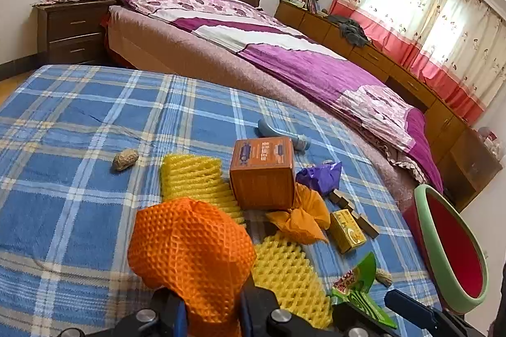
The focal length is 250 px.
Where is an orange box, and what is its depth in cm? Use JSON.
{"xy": [262, 179], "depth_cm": 18.8}
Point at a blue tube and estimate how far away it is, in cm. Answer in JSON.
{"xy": [301, 143], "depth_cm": 30.3}
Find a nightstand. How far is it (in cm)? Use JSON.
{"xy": [70, 34], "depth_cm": 105.8}
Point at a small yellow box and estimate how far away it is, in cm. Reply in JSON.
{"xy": [348, 236], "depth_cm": 21.4}
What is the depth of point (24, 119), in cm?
20.7
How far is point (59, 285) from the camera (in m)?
0.13
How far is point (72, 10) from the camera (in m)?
0.94
